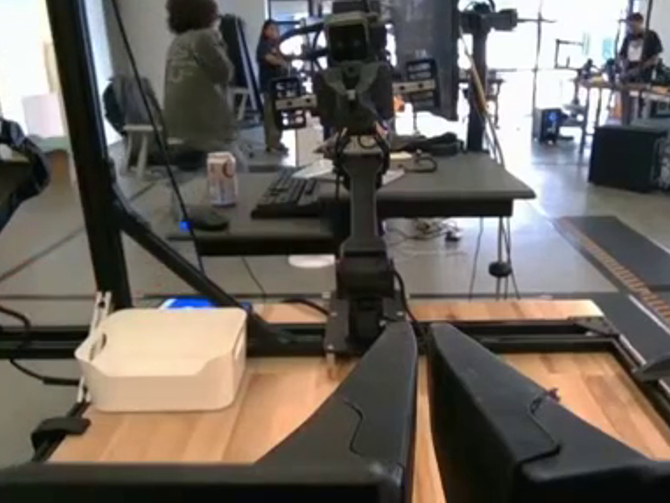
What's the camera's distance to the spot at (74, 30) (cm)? The spot at (74, 30) sits about 70.4 cm away.
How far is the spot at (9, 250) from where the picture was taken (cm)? Looks like 373.8 cm.
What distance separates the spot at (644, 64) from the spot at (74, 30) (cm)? Roughly 520.4 cm in a straight line.
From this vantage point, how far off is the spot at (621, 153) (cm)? 476.6 cm.
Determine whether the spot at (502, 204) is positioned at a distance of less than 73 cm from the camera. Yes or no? No.
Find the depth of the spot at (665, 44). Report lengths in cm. Around 482.1 cm.
